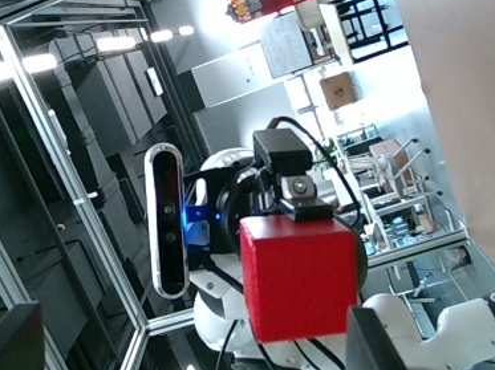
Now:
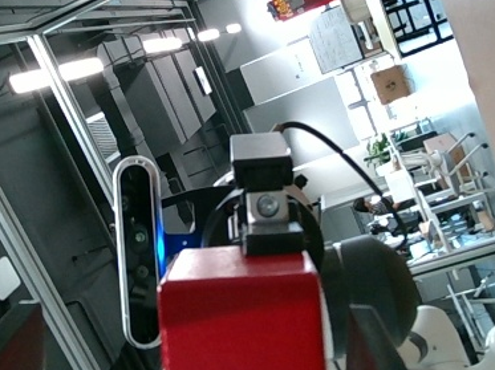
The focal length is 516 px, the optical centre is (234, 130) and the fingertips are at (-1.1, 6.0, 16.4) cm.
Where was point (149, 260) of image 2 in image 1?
[176, 228]
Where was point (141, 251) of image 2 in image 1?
[168, 221]
